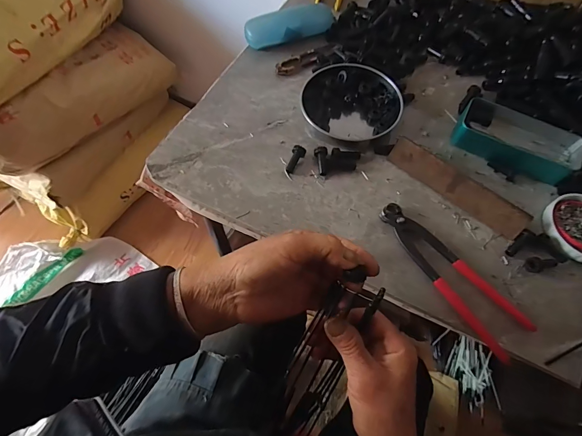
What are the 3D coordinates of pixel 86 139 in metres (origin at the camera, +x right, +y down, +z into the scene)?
(-0.622, -0.239, 1.001)

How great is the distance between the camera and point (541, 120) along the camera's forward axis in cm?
47.1

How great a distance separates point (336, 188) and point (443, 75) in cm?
29.4

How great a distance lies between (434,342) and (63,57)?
4.535 ft

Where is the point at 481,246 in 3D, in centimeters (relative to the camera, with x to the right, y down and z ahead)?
(23.0, 3.5, 39.8)

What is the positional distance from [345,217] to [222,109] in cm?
24.1

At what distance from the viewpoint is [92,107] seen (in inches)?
38.37

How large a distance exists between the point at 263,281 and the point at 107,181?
107.4 cm

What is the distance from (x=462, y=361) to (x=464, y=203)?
0.840m

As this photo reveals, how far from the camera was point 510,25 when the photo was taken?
0.544 m

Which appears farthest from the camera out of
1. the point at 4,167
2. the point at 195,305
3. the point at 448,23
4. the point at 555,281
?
the point at 4,167

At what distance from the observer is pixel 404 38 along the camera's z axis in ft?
1.825

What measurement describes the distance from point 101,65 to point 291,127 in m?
0.832

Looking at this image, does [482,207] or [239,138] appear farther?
[239,138]

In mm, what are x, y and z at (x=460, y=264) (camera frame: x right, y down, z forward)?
(194, 53, 376)

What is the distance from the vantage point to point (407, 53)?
546mm

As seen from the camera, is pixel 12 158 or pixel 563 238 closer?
pixel 563 238

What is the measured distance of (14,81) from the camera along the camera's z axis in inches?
31.40

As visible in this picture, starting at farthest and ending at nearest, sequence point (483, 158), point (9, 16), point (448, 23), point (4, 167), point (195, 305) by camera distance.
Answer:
point (4, 167) → point (9, 16) → point (448, 23) → point (483, 158) → point (195, 305)

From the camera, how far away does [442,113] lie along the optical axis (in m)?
0.500

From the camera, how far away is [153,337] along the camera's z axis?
0.770ft

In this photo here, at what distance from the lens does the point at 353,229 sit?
401 millimetres
